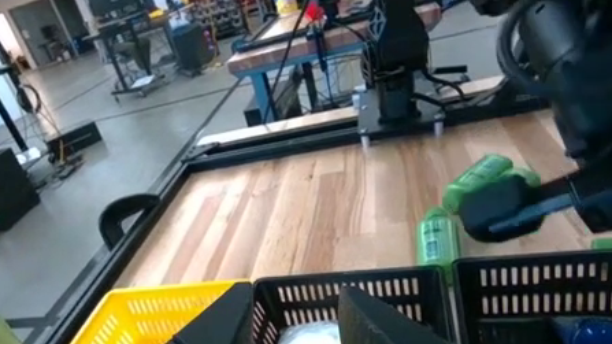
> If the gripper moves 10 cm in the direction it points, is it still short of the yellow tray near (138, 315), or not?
yes
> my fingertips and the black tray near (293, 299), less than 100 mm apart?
no
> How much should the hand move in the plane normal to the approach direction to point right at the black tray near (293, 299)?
right 1.9 cm / down 12.4 cm
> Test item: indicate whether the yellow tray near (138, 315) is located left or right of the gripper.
left
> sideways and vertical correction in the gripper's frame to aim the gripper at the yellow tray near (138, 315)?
left 12.7 cm / down 16.4 cm
